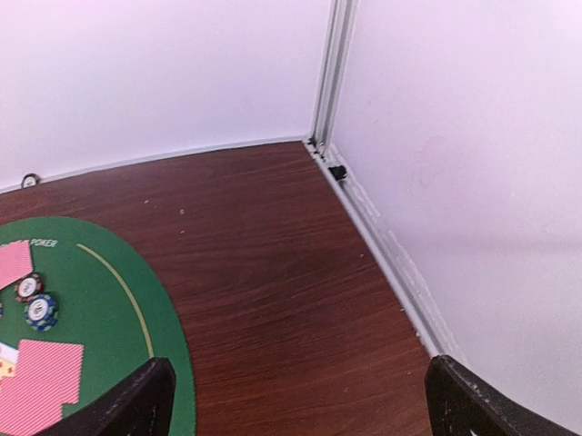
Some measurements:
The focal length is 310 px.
pixel (499, 389) depth value:
24.9 centimeters
pixel (292, 242) distance from viewpoint:
37.6 centimeters
depth separation pixel (554, 228) to pixel (255, 421):
3.6 centimeters
farther of pixel (127, 84) and pixel (328, 367):
Pixel (127, 84)
pixel (245, 67) distance from lens:
43.4 centimeters
